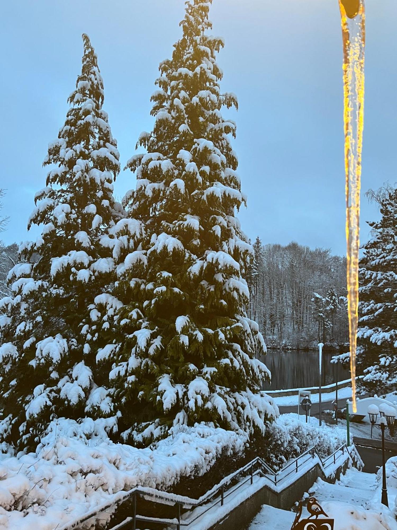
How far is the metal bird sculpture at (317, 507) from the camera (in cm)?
357.7
